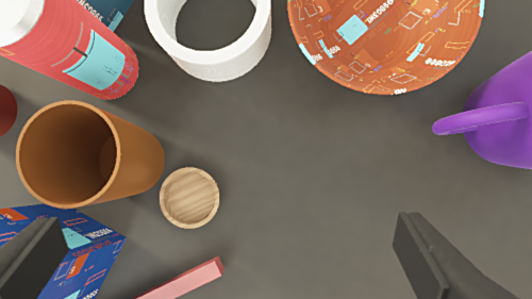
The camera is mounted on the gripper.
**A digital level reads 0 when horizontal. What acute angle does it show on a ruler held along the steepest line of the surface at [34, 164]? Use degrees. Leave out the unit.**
89

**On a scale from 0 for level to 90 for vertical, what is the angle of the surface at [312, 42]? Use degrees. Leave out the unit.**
52

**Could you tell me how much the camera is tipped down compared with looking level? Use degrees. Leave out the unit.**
85

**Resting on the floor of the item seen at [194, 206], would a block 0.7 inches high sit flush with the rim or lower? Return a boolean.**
False

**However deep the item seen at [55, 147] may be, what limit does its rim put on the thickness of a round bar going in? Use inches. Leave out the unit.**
2.4

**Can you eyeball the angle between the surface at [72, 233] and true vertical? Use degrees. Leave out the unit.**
0

